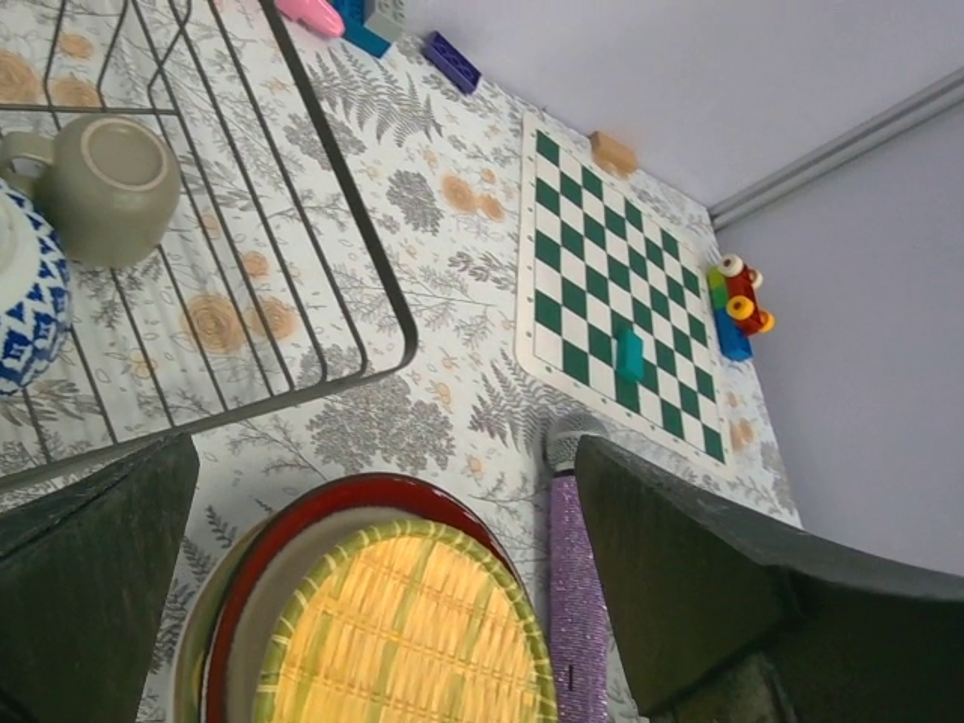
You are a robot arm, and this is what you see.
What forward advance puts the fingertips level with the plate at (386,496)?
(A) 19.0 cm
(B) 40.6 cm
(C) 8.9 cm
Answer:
(C) 8.9 cm
